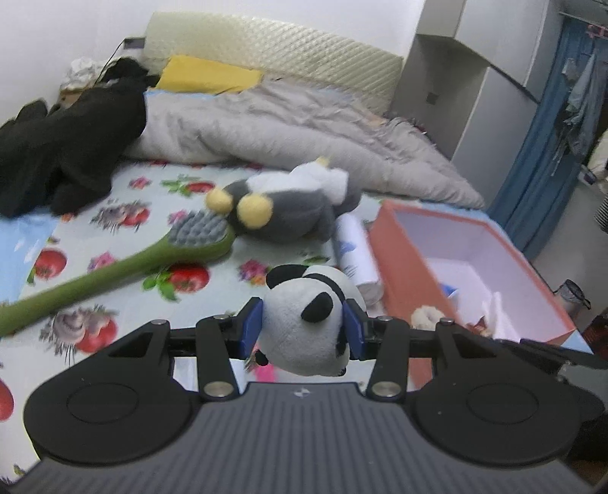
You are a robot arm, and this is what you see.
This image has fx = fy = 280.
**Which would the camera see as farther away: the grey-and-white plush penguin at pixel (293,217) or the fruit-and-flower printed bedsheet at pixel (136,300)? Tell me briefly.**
The grey-and-white plush penguin lies farther out.

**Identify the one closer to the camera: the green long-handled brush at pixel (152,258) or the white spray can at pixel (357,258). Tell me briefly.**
Looks like the green long-handled brush.

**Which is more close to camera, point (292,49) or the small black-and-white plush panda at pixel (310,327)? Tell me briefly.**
The small black-and-white plush panda at pixel (310,327) is closer.

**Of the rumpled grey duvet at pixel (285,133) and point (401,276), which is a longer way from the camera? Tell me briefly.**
The rumpled grey duvet at pixel (285,133) is more distant.

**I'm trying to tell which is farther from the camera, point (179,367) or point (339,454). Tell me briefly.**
That would be point (179,367).

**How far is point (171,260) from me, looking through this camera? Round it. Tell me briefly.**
The depth is 40 cm.

